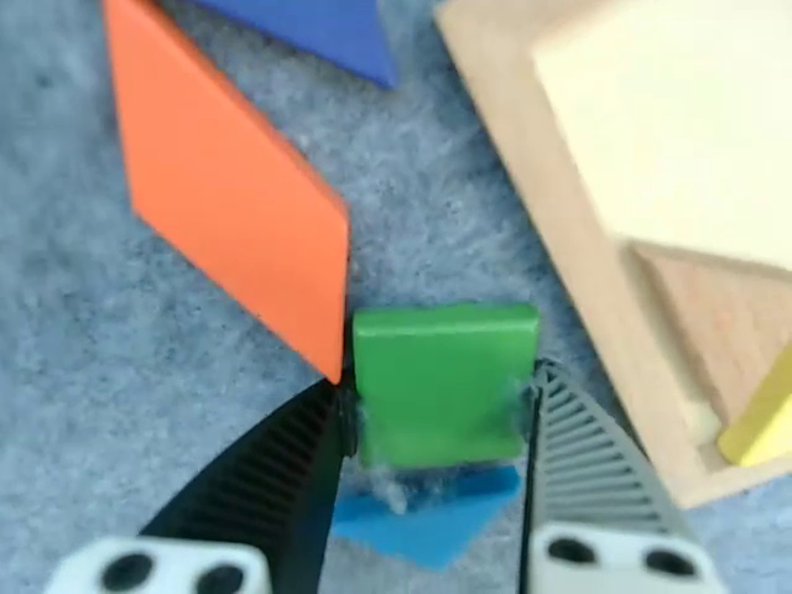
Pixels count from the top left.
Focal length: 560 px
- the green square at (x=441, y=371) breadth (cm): 3.2
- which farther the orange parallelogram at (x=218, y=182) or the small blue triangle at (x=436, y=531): small blue triangle
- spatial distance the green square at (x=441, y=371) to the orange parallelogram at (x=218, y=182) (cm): 5.1
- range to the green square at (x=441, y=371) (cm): 10.5
